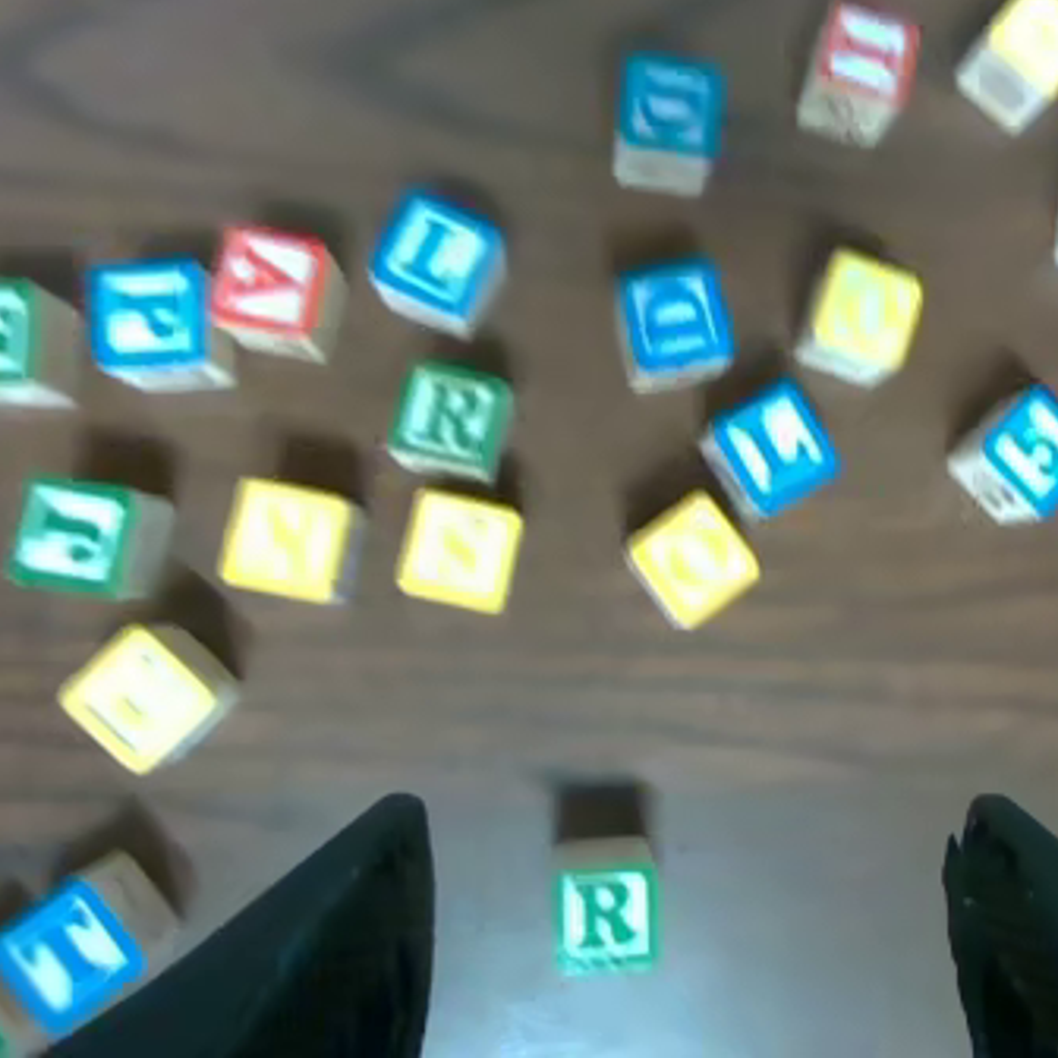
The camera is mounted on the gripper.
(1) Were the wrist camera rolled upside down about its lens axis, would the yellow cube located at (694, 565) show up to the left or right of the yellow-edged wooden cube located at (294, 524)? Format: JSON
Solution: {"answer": "left"}
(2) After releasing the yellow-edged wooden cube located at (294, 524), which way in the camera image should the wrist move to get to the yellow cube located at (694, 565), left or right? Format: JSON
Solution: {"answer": "right"}
